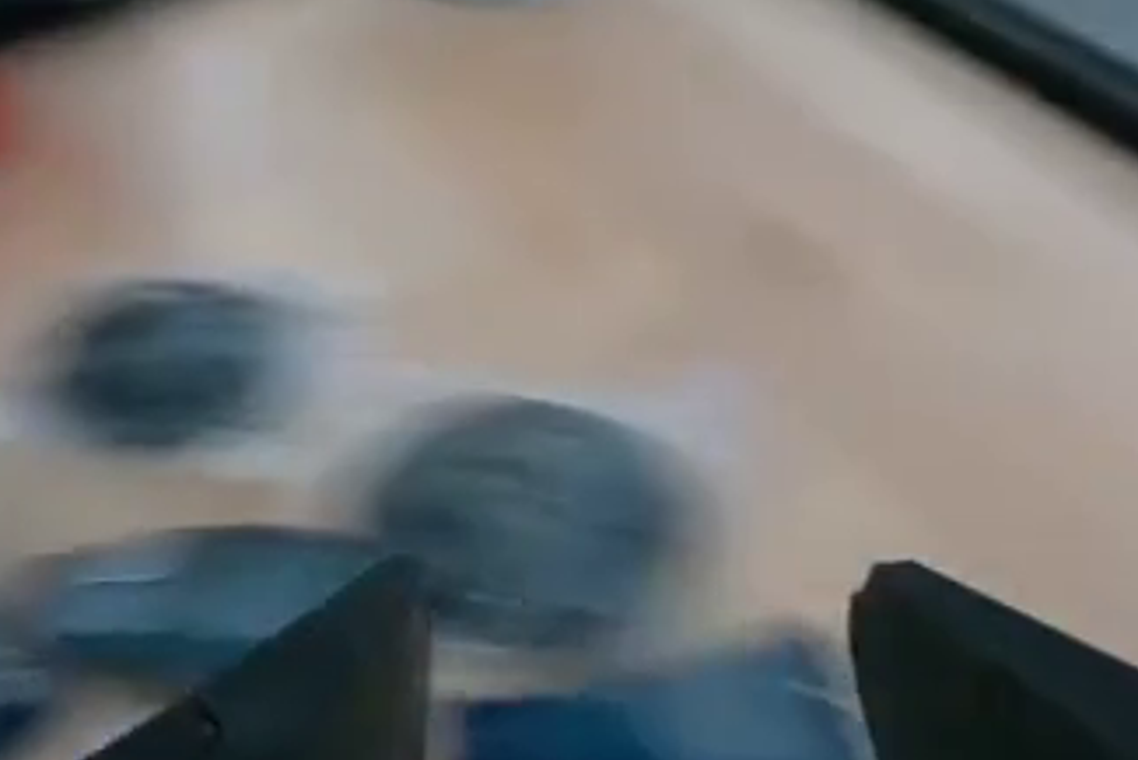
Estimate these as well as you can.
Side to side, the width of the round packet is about 8 centimetres.
